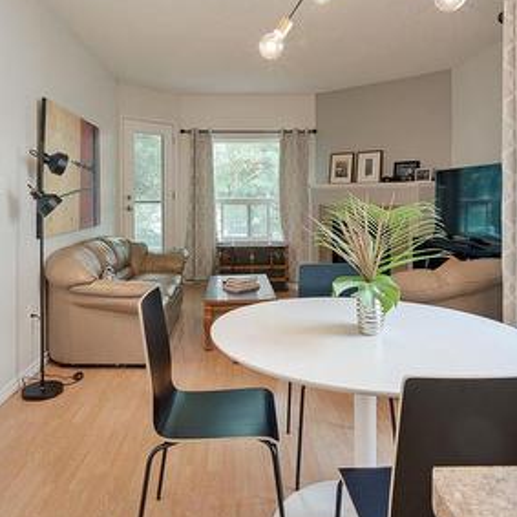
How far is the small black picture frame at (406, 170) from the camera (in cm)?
568.6
